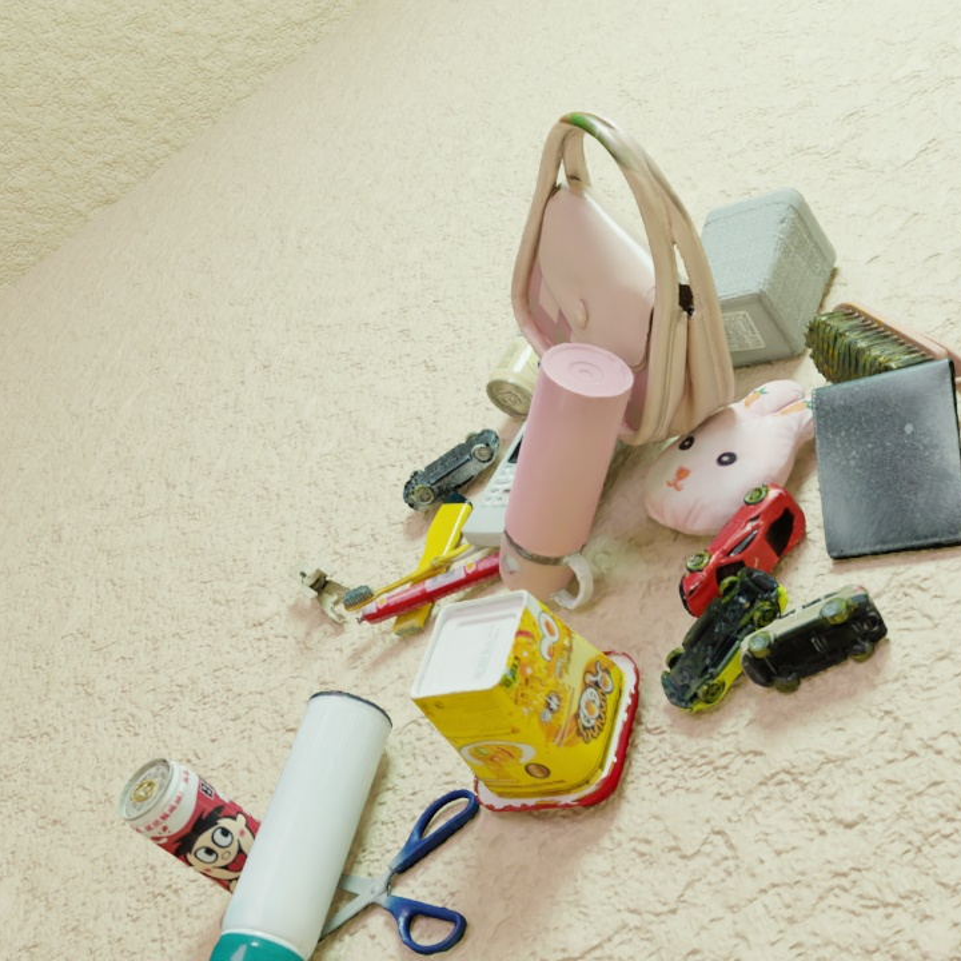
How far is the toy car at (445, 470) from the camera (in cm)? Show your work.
Edges: (404, 502), (499, 438)
Real span across the view ≈ 10.5 cm
Apparent span = √((499 - 404)² + (502 - 438)²) = 115 px
Focal length ≈ 1220 px
Depth = focal length · real span / apparent span = 1220 · 10.5 / 115 = 111.4 cm
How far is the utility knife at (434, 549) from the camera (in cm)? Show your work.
Edges: (458, 494), (406, 635)
Real span across the view ≈ 13.0 cm
Apparent span = √((458 - 406)² + (635 - 494)²) = 150 px
Depth = focal length · real span / apparent span = 1220 · 13.0 / 150 = 105.7 cm
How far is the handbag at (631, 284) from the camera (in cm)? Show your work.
Edges: (564, 114), (656, 441)
Real span across the view ≈ 24.3 cm
Apparent span = √((656 - 564)² + (441 - 114)²) = 340 px
Depth = focal length · real span / apparent span = 1220 · 24.3 / 340 = 87.2 cm
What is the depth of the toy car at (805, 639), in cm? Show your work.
Edges: (743, 670), (879, 613)
Real span across the view ≈ 9.1 cm
Apparent span = √((879 - 743)² + (670 - 613)²) = 147 px
Depth = focal length · real span / apparent span = 1220 · 9.1 / 147 = 75.5 cm
